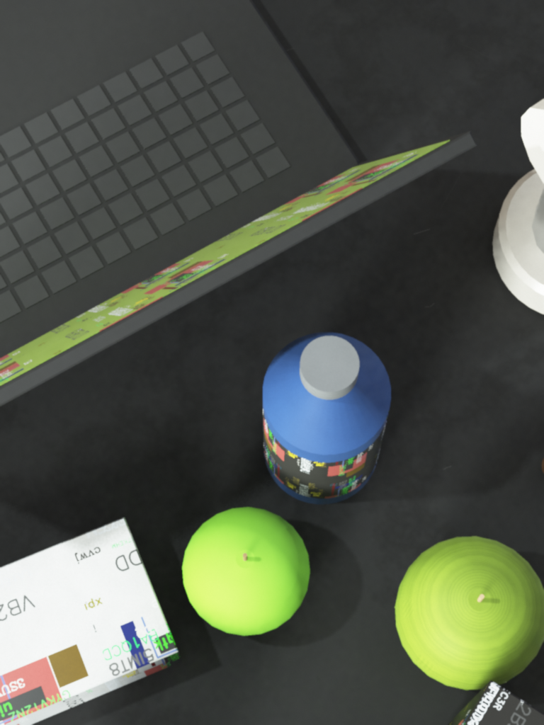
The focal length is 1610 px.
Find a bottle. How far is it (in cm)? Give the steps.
Position in the image: (324, 416)
Endpoints: (263, 418), (387, 418)
Apparent size = 387 - 263 = 124 px
Actual size ≈ 6.6 cm
Distance = focal length × actual size / apparent size = 1610 × 6.6 / 124 = 85.7 cm
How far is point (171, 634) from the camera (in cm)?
89.2
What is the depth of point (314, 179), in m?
1.008
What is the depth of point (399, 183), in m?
0.800
